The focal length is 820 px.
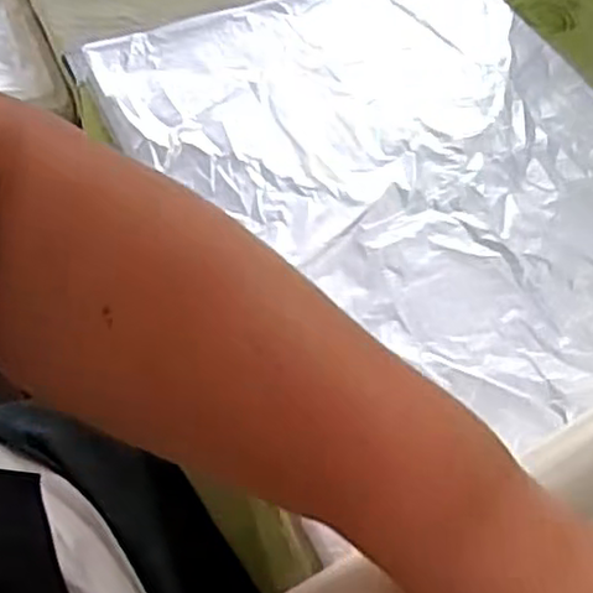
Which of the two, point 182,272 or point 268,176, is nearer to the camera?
point 182,272

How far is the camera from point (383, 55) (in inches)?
22.55

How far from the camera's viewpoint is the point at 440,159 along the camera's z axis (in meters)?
0.511

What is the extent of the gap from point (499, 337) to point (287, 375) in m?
0.192

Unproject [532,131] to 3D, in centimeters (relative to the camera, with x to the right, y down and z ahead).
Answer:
(15.6, -10.8, 52.3)

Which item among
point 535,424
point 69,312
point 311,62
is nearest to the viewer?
point 69,312

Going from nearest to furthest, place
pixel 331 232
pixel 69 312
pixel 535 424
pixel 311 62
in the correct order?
pixel 69 312
pixel 535 424
pixel 331 232
pixel 311 62

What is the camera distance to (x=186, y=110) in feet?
1.800

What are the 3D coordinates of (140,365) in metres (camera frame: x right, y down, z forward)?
(-0.051, 0.022, 0.281)

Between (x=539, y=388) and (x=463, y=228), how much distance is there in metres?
0.112

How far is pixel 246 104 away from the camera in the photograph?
0.554m

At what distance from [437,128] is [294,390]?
302 mm

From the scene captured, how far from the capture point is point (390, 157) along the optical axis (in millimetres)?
517

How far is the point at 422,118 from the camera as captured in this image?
1.743ft

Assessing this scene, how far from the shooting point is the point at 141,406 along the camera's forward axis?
293mm

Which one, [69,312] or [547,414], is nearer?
[69,312]

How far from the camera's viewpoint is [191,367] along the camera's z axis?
27.7cm

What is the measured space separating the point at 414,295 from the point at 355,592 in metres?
0.179

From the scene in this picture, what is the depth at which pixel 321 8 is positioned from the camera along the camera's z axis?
1.995 feet

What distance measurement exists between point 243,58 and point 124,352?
0.354 meters

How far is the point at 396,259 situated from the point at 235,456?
21.5 cm

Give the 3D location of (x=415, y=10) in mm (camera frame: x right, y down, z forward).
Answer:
(92, -221, 614)
